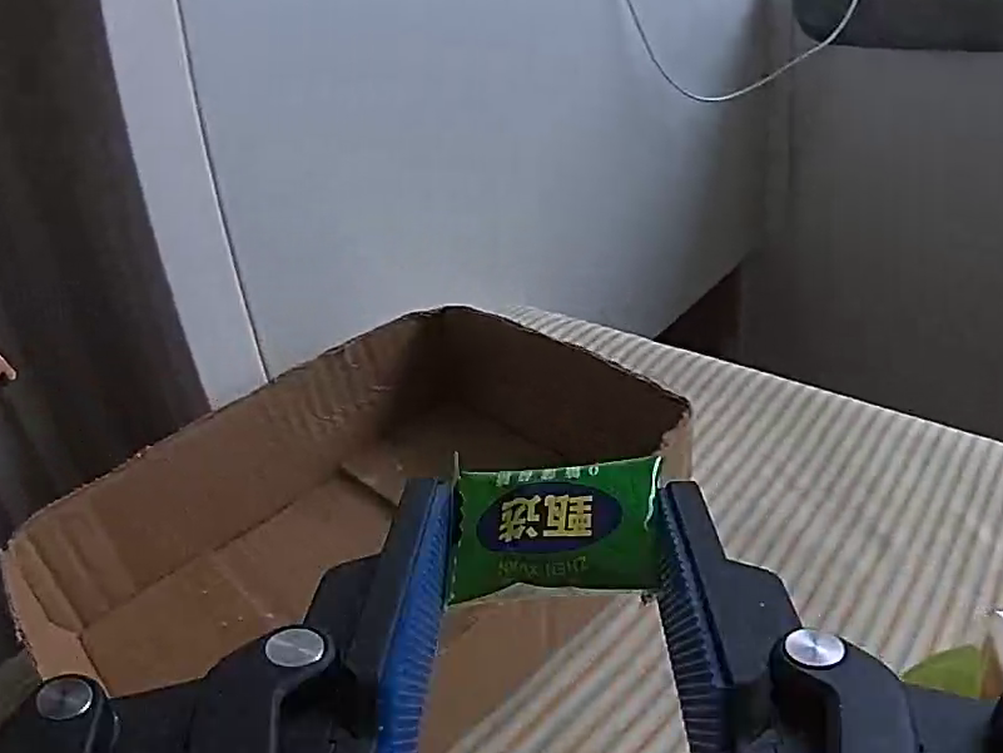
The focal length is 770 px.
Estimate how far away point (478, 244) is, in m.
0.499
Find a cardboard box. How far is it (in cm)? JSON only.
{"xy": [239, 505], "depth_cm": 33.5}
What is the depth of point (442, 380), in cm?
41.2
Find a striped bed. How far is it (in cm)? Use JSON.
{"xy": [978, 543], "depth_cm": 29.4}
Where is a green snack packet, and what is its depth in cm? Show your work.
Position in the image: (555, 530)
Edges: (550, 467), (559, 587)
Span in the image = sqrt((559 - 550)^2 + (587 - 467)^2) = 120 px
Real span: about 1.9 cm
Depth = focal length * real span / span in the image = 770 * 1.9 / 120 = 12.2 cm
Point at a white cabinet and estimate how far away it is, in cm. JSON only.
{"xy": [415, 16], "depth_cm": 40.7}
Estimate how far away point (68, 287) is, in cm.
40.0
